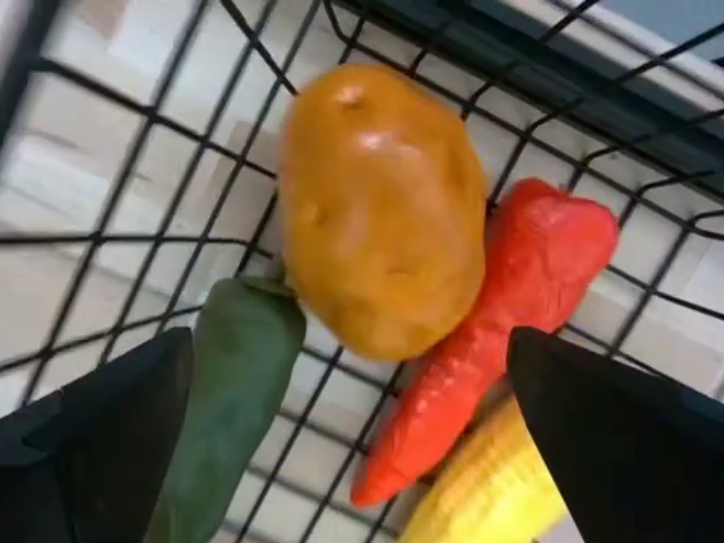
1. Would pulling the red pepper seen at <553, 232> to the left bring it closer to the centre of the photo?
yes
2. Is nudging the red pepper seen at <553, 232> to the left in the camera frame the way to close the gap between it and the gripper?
yes
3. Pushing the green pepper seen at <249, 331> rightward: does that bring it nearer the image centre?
yes
